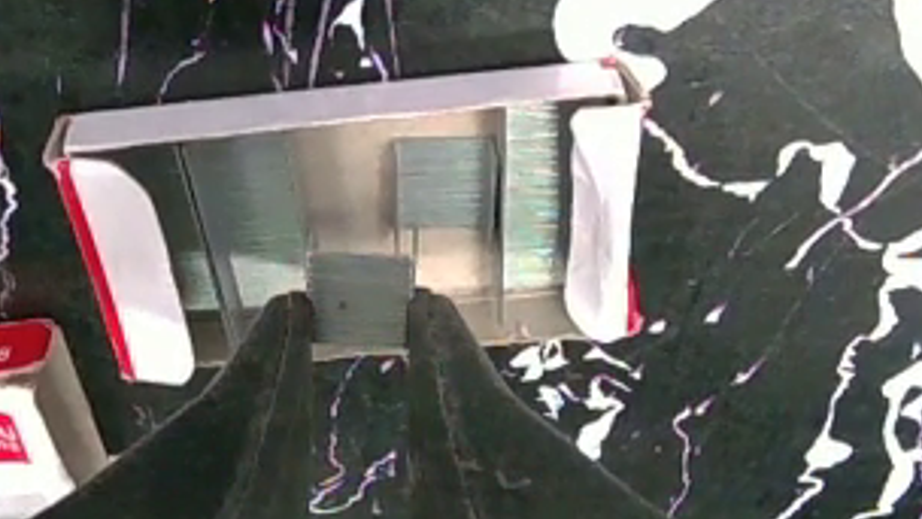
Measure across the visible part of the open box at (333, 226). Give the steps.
Real size: about 6.7 cm
Opposite edges: (83, 252), (632, 195)
Apparent size = sqrt((632 - 83)^2 + (252 - 195)^2) = 552 px
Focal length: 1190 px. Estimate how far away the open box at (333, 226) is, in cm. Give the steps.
Distance = focal length * real size / apparent size = 1190 * 6.7 / 552 = 14.4 cm
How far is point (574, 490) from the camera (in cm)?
8.6
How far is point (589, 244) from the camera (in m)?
0.151
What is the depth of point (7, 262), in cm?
16.2
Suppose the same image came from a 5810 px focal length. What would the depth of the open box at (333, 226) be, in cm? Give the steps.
Distance = focal length * real size / apparent size = 5810 * 6.7 / 552 = 70.5 cm
